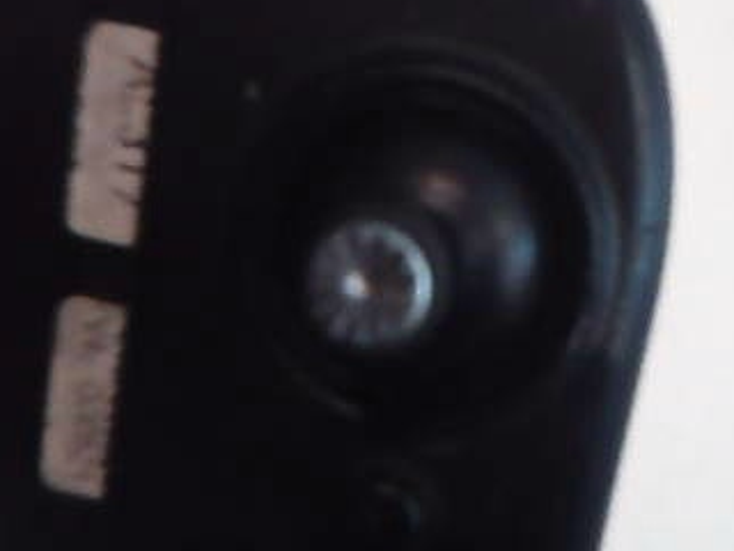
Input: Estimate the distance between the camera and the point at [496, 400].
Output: about 3.4 inches
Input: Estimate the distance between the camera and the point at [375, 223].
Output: about 3.3 inches
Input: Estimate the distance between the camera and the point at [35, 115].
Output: about 4.1 inches
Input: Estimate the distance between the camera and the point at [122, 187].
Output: about 4.0 inches
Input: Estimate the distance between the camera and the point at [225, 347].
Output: about 3.7 inches
